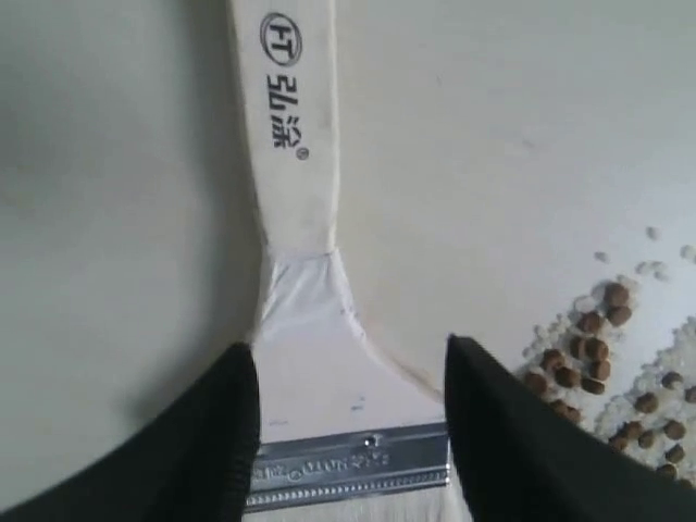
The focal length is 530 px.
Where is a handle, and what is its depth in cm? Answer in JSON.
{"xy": [286, 38], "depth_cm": 13.1}
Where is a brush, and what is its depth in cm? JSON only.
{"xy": [351, 432], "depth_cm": 17.4}
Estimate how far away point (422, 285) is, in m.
0.170
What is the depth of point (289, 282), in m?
0.151
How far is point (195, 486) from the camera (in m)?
0.075
